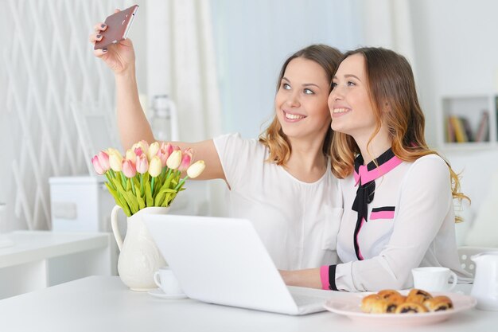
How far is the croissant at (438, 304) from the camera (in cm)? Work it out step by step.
Edge pixels: (424, 305), (452, 301)
Physical size: about 5.8 cm
Apparent size = sqrt((452 - 424)^2 + (305 - 301)^2) = 28 px
Focal length: about 1110 px
Depth = focal length * physical size / apparent size = 1110 * 5.8 / 28 = 229.9 cm
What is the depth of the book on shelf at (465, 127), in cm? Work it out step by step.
Edge pixels: (462, 116), (471, 142)
Physical size: about 17.0 cm
Apparent size = sqrt((471 - 462)^2 + (142 - 116)^2) = 28 px
Depth = focal length * physical size / apparent size = 1110 * 17.0 / 28 = 673.9 cm
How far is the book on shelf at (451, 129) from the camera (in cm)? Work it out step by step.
Edge pixels: (448, 116), (451, 142)
Physical size: about 17.0 cm
Apparent size = sqrt((451 - 448)^2 + (142 - 116)^2) = 26 px
Depth = focal length * physical size / apparent size = 1110 * 17.0 / 26 = 725.8 cm
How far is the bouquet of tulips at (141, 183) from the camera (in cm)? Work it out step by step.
Edge pixels: (106, 186), (203, 161)
Physical size: about 24.5 cm
Apparent size = sqrt((203 - 106)^2 + (186 - 161)^2) = 100 px
Depth = focal length * physical size / apparent size = 1110 * 24.5 / 100 = 271.9 cm
